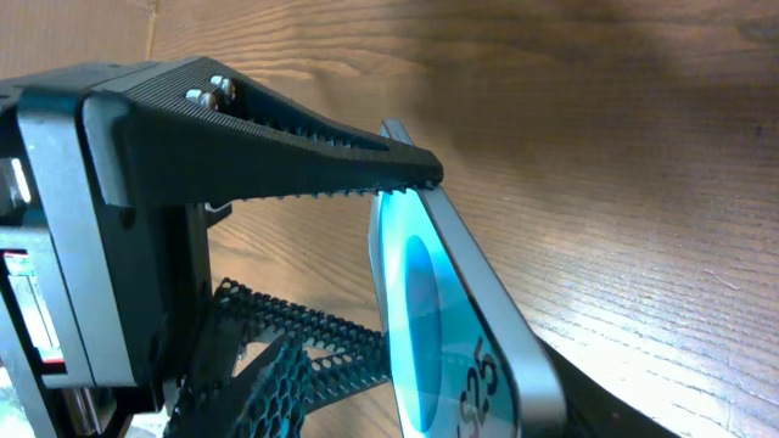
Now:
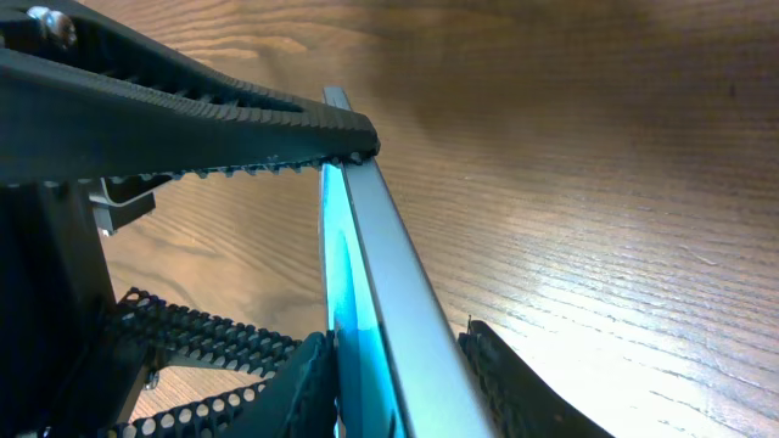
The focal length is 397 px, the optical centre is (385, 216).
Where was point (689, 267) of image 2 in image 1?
[714, 290]
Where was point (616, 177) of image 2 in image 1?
[646, 204]
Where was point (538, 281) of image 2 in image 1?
[570, 296]
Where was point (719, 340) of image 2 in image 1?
[742, 359]
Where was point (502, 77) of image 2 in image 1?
[541, 108]
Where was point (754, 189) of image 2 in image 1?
[777, 222]
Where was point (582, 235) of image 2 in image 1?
[613, 256]
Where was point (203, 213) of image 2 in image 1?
[254, 218]
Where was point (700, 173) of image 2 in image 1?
[726, 205]
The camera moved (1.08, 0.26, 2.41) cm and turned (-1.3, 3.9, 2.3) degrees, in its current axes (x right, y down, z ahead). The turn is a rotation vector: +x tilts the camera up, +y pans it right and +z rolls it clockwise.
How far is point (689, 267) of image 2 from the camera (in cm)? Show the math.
Same point in image 1: (714, 290)
Lens distortion: small
With the camera's turn undone = (714, 290) rotated by (1.3, -3.9, -2.3) degrees = (672, 265)
Parallax in x = 672 − 689 = -17 px
Pixels from centre = 672 − 385 = 287 px
Depth = (focal length × move right − pixels from centre × move ahead) / parallax = (397 × 1.08 − 287 × 2.41) / (-17) = (428.76 − 691.67) / (-17) = -262.91 / (-17) = 15.5 cm
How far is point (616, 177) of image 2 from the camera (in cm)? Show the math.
Same point in image 1: (646, 204)
Lens distortion: small
With the camera's turn undone = (646, 204) rotated by (1.3, -3.9, -2.3) degrees = (608, 186)
Parallax in y = 186 − 177 = 9 px, too small to triangulate
Depth by eye ≈ 17.8 cm
